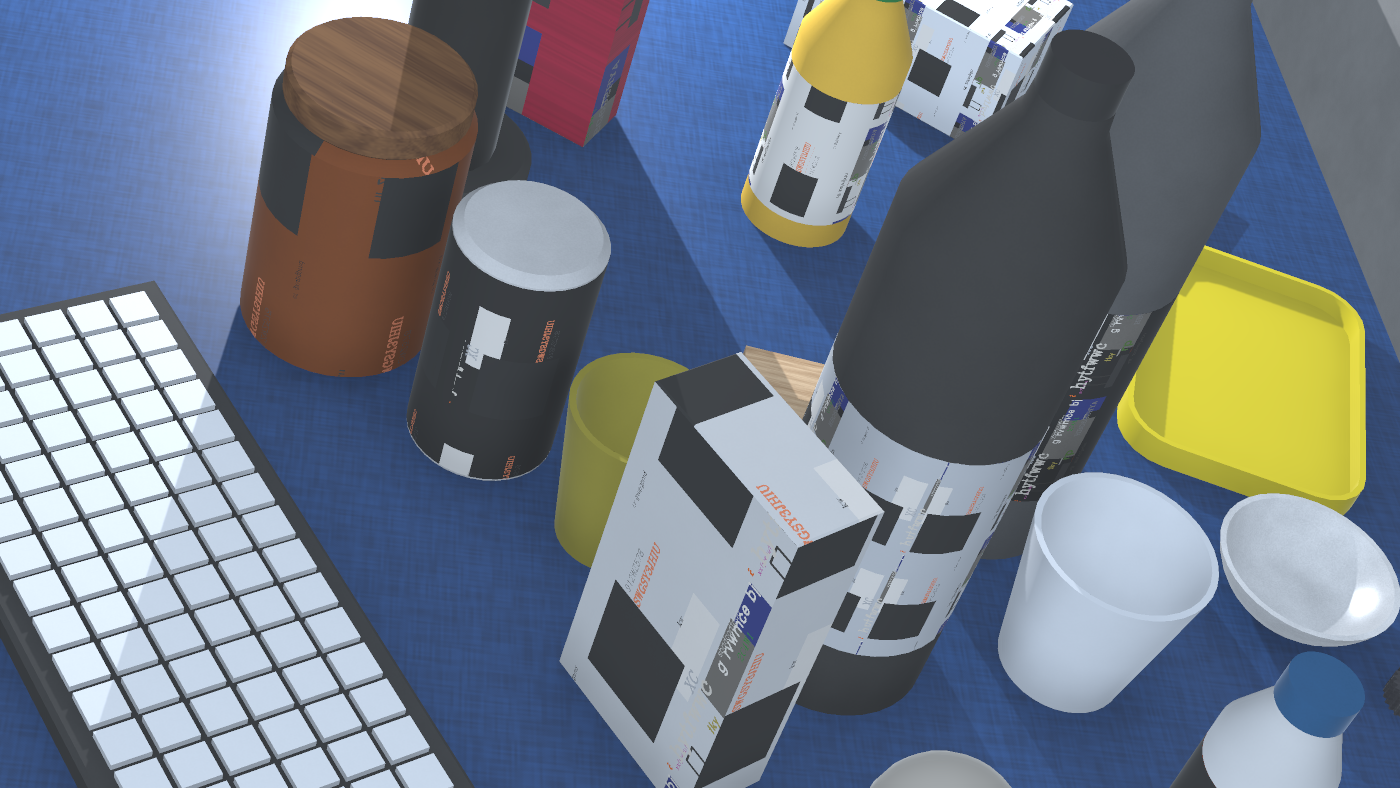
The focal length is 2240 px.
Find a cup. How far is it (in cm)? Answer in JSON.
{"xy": [1118, 567], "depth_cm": 98.5}
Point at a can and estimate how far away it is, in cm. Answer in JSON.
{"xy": [506, 328], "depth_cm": 90.9}
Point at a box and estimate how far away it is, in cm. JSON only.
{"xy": [716, 577], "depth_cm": 80.9}
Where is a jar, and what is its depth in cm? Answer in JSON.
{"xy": [357, 195], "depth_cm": 91.7}
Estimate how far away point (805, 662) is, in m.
0.84
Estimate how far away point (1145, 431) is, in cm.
109.3
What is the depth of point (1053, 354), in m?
0.80
